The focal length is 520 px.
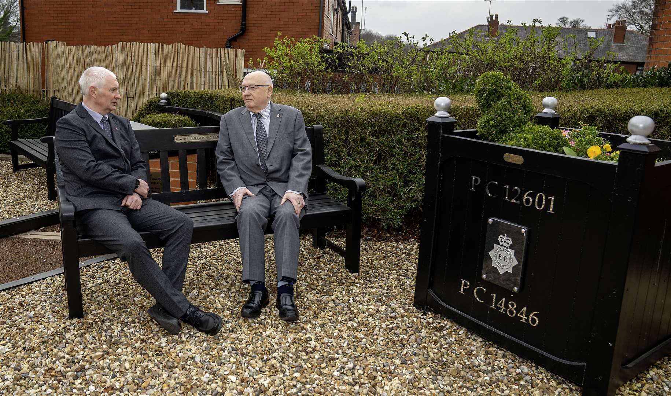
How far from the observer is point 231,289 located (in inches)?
151

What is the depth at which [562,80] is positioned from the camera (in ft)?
23.5

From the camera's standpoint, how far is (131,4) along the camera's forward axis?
15.1m

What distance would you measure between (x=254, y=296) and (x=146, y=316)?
2.32 feet

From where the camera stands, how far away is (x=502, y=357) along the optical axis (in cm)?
307

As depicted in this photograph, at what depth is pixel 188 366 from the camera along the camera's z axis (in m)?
2.87

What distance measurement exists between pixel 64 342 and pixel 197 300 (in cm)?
88

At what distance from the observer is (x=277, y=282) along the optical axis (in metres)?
3.52

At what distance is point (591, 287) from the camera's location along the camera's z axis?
8.48 ft

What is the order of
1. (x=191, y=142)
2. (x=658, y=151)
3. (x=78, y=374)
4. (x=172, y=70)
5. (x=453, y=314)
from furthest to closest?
(x=172, y=70)
(x=191, y=142)
(x=453, y=314)
(x=78, y=374)
(x=658, y=151)

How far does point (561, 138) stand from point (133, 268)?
2615 millimetres

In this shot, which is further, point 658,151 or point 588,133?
point 588,133

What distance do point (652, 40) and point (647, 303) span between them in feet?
26.3

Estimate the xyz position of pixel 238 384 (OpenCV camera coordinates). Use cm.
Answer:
(-51, 97, 273)

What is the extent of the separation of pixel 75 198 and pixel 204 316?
110 centimetres

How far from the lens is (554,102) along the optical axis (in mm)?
3678

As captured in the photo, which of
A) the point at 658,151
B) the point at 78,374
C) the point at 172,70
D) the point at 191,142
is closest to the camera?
the point at 658,151

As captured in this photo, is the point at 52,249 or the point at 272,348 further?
the point at 52,249

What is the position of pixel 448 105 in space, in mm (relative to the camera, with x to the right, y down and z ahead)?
(697, -574, 3227)

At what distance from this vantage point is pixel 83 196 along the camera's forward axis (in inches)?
129

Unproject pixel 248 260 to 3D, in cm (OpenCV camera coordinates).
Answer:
(-58, 42, 349)

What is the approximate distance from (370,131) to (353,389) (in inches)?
103

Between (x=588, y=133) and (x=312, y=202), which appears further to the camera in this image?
(x=312, y=202)
